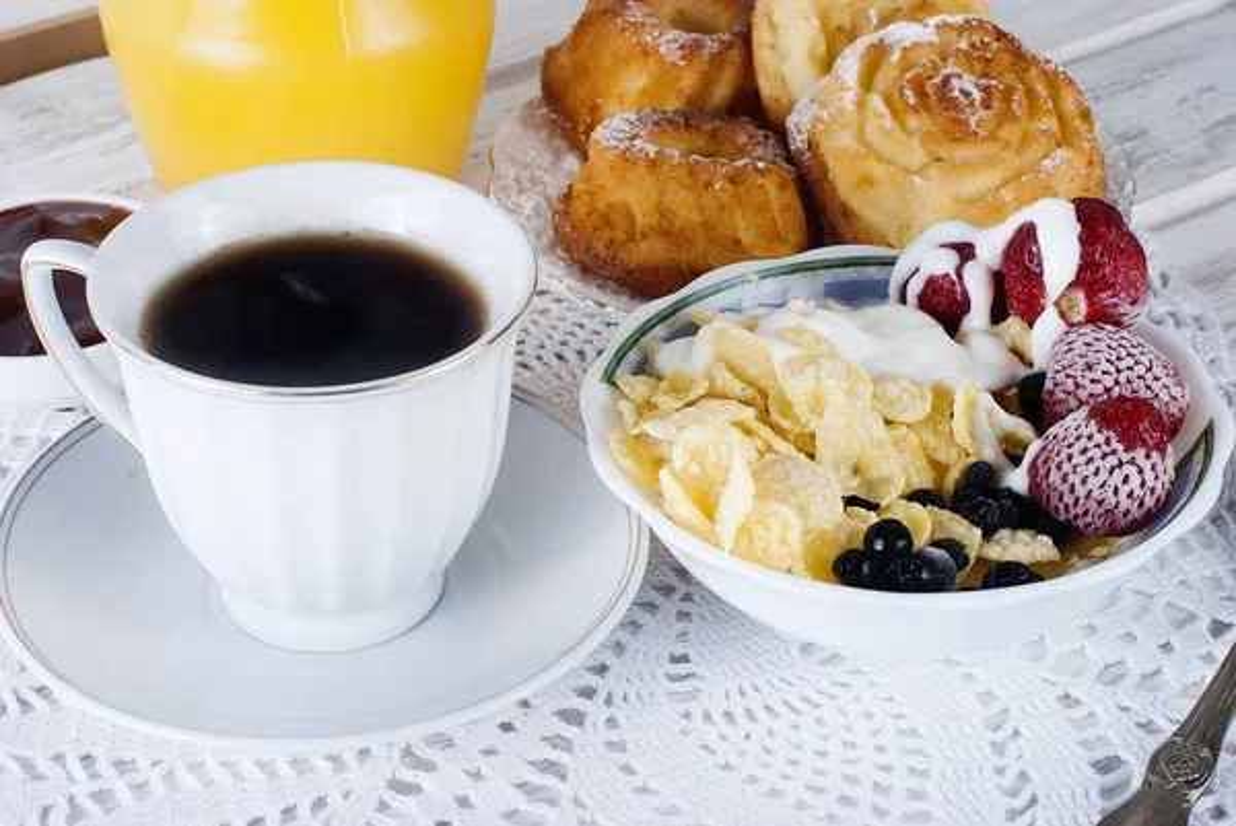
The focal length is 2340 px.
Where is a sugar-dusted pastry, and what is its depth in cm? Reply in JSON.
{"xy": [940, 132], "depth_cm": 58.7}
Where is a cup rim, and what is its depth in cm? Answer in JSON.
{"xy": [351, 388], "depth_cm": 42.3}
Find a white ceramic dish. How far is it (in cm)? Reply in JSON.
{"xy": [557, 165], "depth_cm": 64.4}
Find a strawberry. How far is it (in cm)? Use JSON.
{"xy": [1111, 373], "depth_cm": 47.5}
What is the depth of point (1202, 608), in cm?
49.8
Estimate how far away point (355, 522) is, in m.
0.45
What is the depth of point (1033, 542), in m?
0.46
